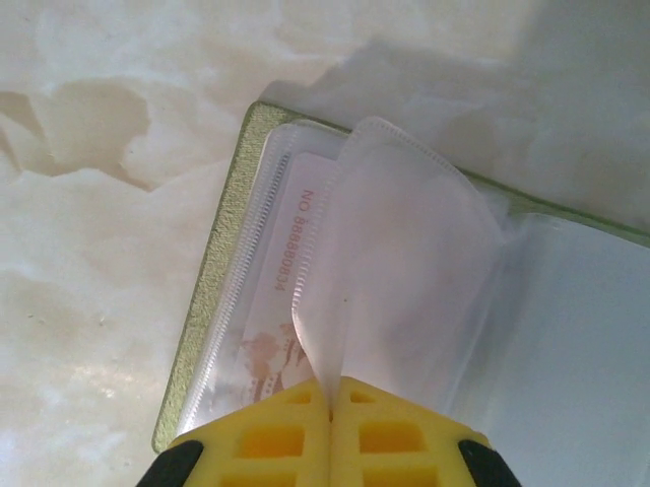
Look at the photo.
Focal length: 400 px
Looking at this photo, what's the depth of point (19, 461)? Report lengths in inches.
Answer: 4.6 in
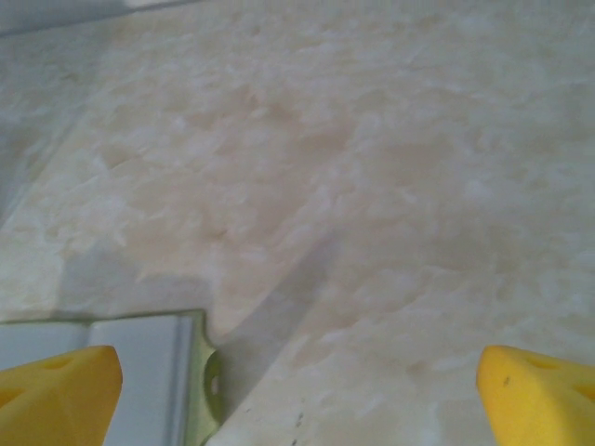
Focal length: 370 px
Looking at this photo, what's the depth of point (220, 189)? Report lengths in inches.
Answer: 12.1 in
